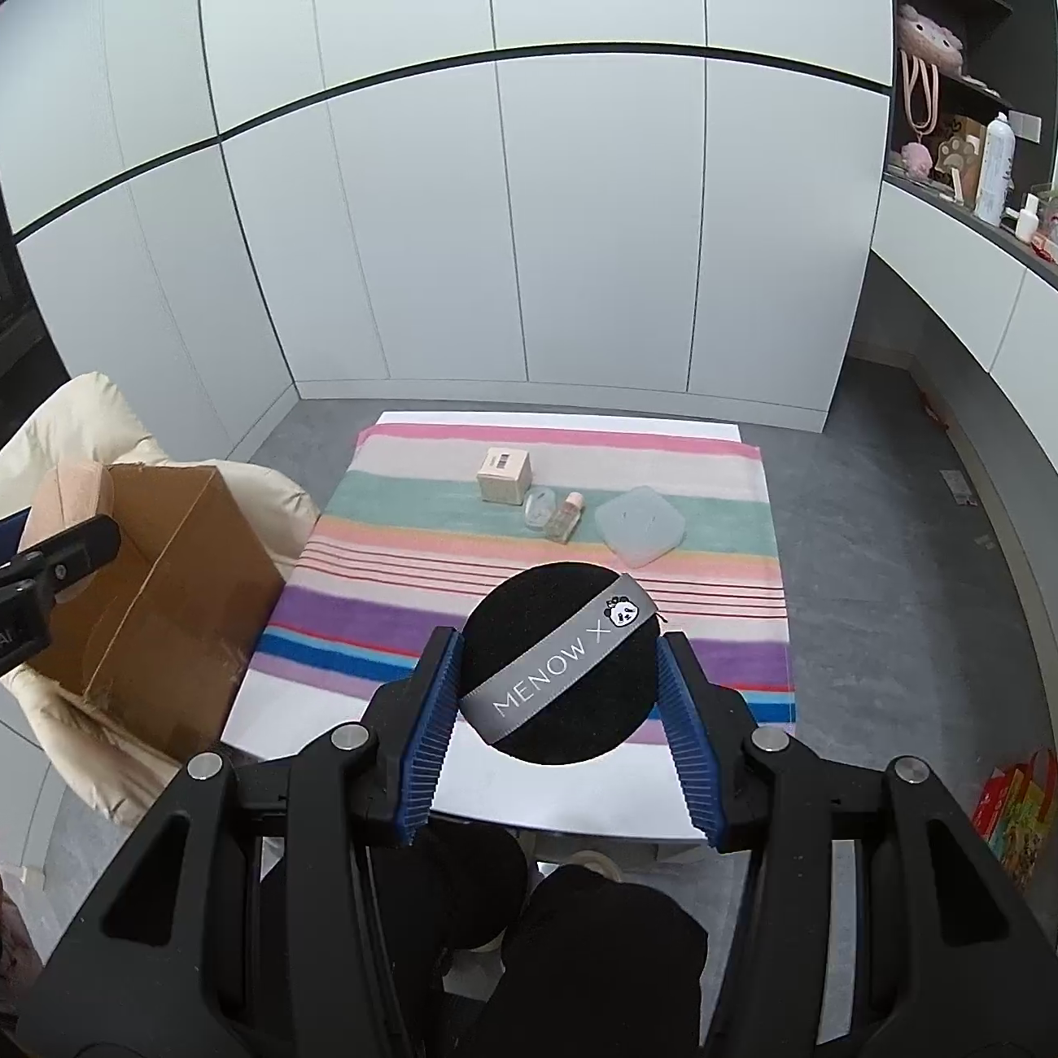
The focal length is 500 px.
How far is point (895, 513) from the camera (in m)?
1.15
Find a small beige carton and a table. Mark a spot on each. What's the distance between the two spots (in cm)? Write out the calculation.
Small beige carton: pixel (504, 474), depth ≈ 58.0 cm
Table: pixel (552, 786), depth ≈ 38.2 cm
Gap across the image ≈ 28.2 cm
Depth gap = 58.0 - 38.2 = 19.8 cm
Total distance = √(gap across the image² + depth gap²) = √(28.2² + 19.8²) = 34.5 cm
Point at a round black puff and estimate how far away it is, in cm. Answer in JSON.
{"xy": [561, 662], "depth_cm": 11.4}
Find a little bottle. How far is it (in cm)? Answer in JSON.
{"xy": [566, 518], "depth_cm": 57.5}
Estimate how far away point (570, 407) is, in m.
1.52
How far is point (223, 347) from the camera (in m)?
1.26
